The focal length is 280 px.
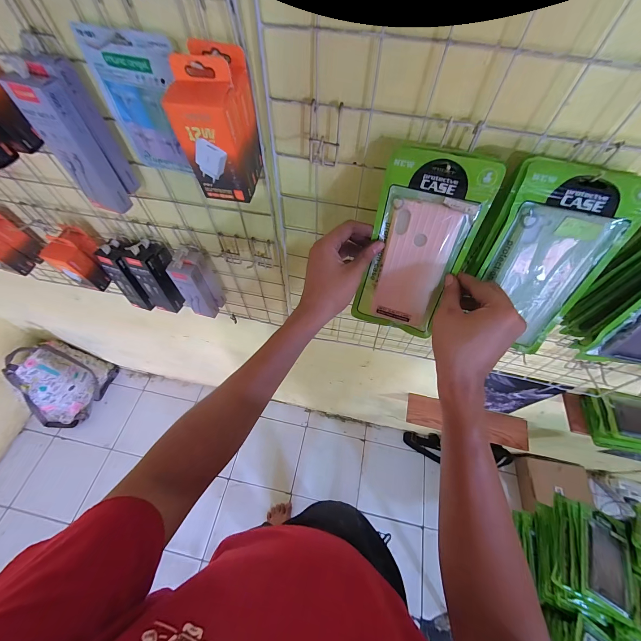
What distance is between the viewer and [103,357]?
1.456 metres

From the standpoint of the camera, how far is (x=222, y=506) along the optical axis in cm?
123.9

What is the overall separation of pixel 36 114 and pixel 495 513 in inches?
25.19

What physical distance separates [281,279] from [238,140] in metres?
0.298

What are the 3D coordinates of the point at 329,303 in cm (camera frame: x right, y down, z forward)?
(1.0, -1.9, 32.3)

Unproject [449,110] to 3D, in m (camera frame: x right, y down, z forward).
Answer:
(0.133, -0.216, 0.289)

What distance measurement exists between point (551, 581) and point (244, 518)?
1.058 metres

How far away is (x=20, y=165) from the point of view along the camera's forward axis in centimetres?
47.4

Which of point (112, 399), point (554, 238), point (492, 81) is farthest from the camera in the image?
point (112, 399)

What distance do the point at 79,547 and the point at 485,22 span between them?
1.718 ft

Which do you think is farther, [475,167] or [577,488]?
[577,488]

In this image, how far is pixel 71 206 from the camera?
528 mm

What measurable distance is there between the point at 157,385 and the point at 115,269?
1.152 metres

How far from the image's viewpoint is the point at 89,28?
279 millimetres

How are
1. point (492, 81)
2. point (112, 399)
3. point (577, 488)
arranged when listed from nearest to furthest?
point (492, 81)
point (577, 488)
point (112, 399)

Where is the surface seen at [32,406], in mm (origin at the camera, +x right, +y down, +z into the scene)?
(-1273, 382, 1247)

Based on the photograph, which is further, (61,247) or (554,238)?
(61,247)

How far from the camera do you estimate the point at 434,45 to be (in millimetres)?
250

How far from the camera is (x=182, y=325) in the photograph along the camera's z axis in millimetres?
942

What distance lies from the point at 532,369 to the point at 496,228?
0.502 meters

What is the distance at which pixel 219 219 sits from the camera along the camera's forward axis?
0.473m

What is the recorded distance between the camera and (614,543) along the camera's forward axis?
2.253 feet

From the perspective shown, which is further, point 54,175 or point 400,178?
point 54,175
